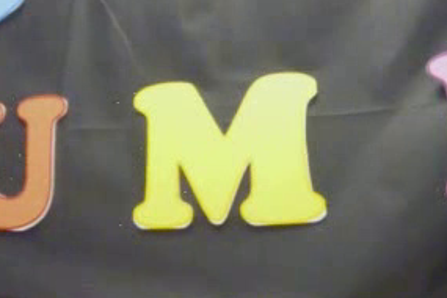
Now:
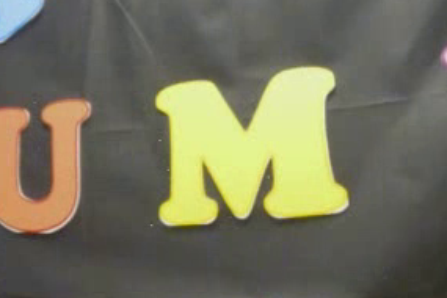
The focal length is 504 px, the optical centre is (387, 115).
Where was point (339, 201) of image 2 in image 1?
[317, 210]
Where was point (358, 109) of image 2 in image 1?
[339, 117]
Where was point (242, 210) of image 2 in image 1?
[217, 216]
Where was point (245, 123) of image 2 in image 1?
[224, 127]
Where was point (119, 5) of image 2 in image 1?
[102, 1]
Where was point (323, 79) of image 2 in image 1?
[306, 85]
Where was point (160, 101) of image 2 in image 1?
[139, 101]
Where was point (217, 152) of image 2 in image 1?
[194, 156]
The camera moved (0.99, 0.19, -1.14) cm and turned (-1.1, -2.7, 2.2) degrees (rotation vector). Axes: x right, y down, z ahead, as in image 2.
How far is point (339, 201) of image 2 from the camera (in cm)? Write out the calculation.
Match in image 1: (317, 210)
Lens distortion: too large to triangulate
Depth ≈ 90.1 cm
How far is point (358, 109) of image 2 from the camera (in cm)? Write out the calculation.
Match in image 1: (339, 117)
Lens distortion: small
Corrected for the turn = (339, 117) rotated by (1.1, 2.7, -2.2) degrees = (363, 109)
Parallax in x = 363 − 358 = 5 px, too small to triangulate
Depth ≈ 93.9 cm
